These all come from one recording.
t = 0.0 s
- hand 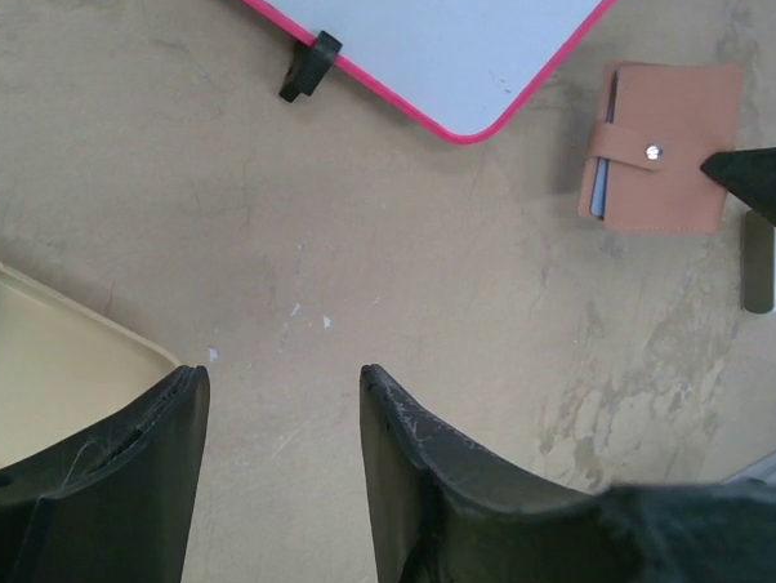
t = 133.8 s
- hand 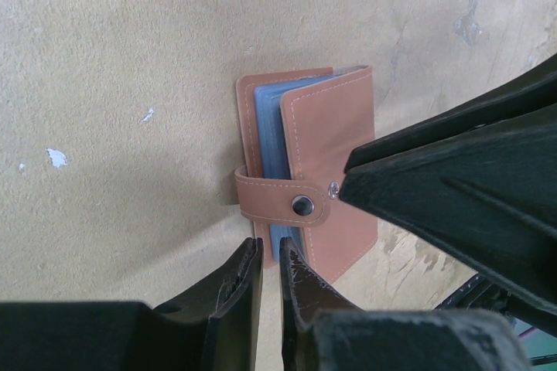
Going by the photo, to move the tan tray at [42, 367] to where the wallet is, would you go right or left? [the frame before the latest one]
right
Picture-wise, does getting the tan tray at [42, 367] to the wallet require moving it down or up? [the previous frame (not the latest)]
up
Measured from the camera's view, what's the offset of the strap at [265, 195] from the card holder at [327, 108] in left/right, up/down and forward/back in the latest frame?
left: 0.028 meters, down: 0.040 meters and back: 0.004 meters
